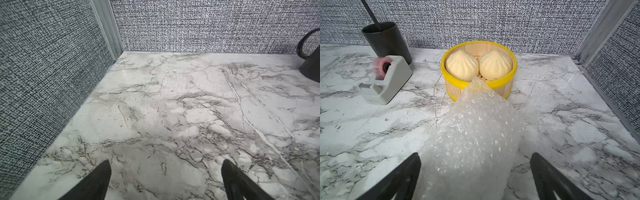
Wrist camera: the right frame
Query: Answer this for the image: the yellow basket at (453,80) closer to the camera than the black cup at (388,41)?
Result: yes
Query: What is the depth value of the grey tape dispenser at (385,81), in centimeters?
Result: 24.8 centimeters
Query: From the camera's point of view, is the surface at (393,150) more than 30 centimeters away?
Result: no
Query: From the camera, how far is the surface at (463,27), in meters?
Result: 0.356 meters
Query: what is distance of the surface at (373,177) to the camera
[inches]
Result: 6.4 inches
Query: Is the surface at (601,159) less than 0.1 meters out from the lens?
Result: no
